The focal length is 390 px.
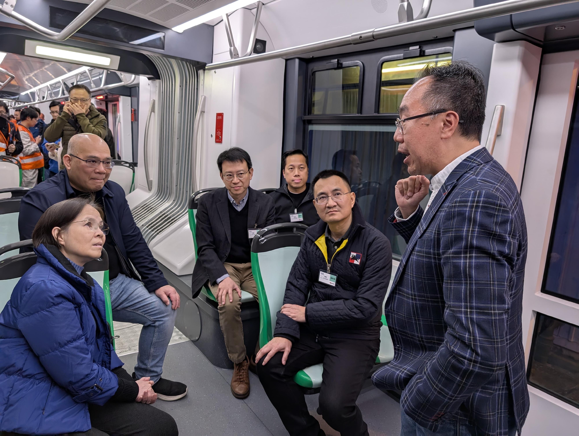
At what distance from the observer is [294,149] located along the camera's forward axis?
376cm

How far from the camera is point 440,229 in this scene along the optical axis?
41.7 inches

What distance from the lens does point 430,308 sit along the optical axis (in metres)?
1.13

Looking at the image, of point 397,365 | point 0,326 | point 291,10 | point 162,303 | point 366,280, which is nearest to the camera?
point 397,365

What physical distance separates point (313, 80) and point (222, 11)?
4.30ft

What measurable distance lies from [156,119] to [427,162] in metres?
5.33

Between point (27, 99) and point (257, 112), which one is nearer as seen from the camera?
point (257, 112)

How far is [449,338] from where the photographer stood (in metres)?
1.00

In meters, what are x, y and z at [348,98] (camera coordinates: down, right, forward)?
(-1.14, 0.56, 3.76)

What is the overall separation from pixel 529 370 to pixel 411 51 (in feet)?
8.05

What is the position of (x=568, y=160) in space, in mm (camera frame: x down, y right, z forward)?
(-329, 1609, 2271)

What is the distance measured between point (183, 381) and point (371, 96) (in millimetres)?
2822

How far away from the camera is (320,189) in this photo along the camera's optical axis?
2393 mm

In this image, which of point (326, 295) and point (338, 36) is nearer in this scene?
point (326, 295)

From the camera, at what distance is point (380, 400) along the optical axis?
112 inches

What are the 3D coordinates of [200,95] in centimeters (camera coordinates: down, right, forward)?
(-145, -105, 466)

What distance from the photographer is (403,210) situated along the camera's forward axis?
151 centimetres

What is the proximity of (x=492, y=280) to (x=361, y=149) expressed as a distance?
2.90 m

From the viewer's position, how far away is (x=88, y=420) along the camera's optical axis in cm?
162

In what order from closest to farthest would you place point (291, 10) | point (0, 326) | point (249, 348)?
point (0, 326) < point (249, 348) < point (291, 10)

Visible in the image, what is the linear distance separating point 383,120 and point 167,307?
7.62ft

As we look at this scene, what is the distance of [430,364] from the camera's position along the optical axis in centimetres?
104
